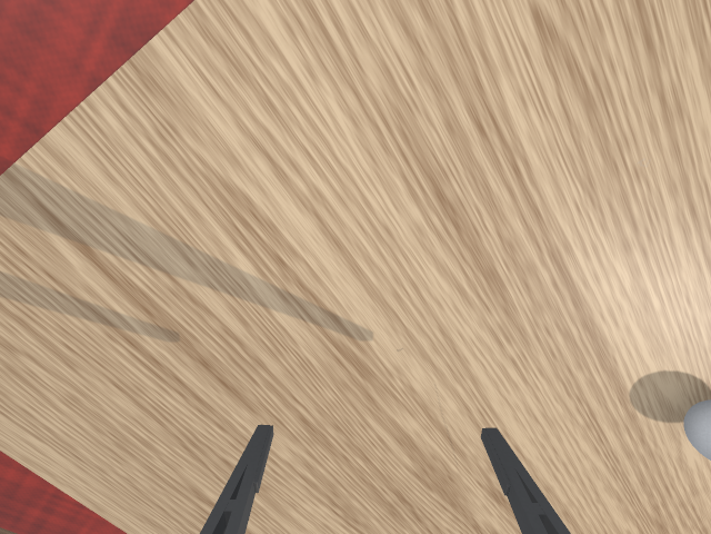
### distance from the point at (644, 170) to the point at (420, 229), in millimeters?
75

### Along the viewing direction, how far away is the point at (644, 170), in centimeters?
11.7

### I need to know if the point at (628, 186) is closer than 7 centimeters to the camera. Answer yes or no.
No.

